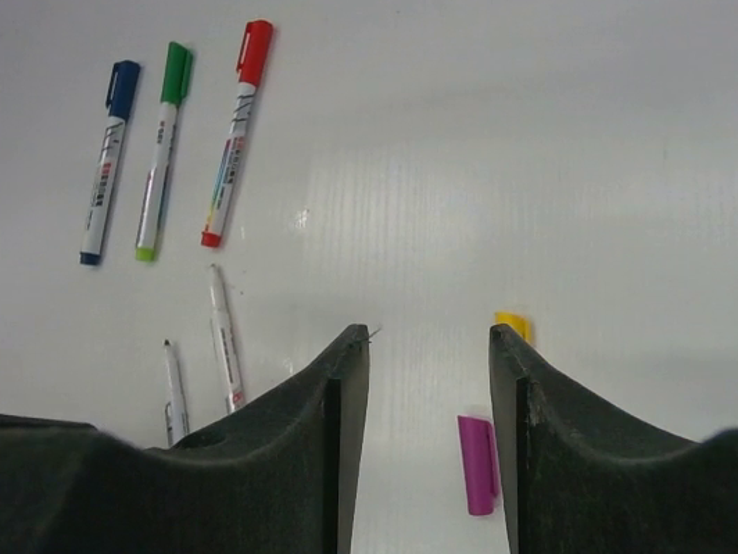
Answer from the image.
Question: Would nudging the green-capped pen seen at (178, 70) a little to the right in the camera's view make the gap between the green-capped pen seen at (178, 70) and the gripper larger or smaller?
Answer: smaller

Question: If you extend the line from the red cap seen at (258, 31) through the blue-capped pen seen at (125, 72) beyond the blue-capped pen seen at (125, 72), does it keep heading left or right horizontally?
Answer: left

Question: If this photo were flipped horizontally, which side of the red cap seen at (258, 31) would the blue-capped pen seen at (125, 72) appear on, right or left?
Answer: right

